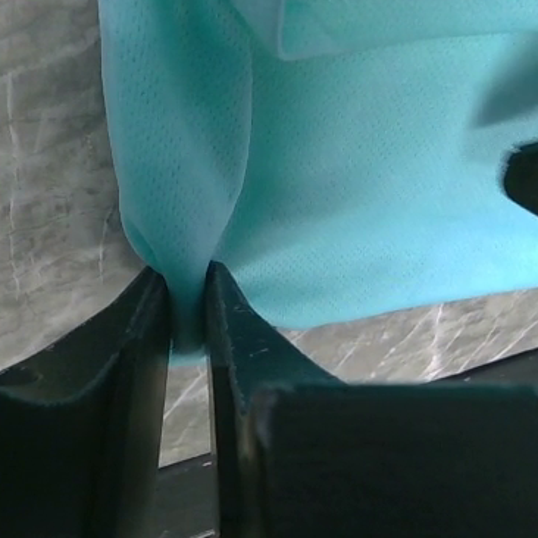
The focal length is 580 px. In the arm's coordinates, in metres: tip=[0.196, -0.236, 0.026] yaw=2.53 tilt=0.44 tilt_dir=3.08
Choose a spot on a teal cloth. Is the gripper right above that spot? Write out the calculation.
Teal cloth: pixel (341, 28)
Spot straight below the gripper: (188, 273)
Offset right in the picture ≈ 0.037 m
Offset up in the picture ≈ 0.060 m
Picture right, in the arm's axes = (cos(yaw), sin(yaw)) = (cos(2.53), sin(2.53)) = (-0.819, 0.574)
Picture up, in the arm's axes = (-sin(yaw), cos(yaw)) = (-0.574, -0.819)
Move = offset right * picture right + offset up * picture up = 0.037 * (-0.819, 0.574) + 0.060 * (-0.574, -0.819) = (-0.065, -0.028) m
Goal = tip + move = (0.196, -0.236) + (-0.065, -0.028) = (0.131, -0.264) m
Length of the move = sqrt((-0.065)^2 + (-0.028)^2) = 0.071 m
Lined up (within 0.02 m)? 0.071 >= 0.02, so no
